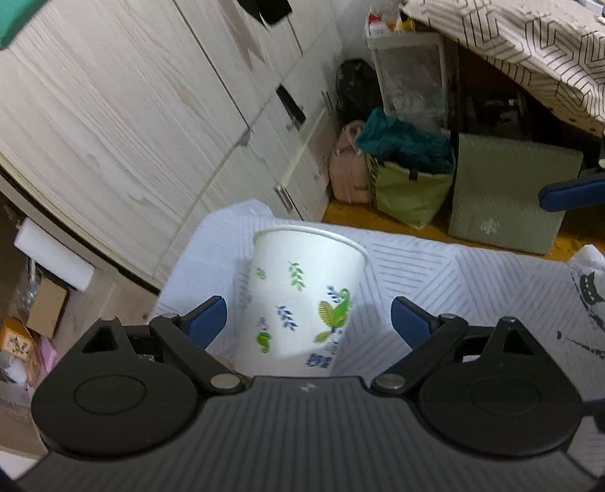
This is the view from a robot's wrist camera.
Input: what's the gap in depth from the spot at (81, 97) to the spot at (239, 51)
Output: 244 mm.
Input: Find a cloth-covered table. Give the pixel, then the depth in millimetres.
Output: (453, 273), 166 mm
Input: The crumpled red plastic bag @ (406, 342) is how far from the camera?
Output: Not found.
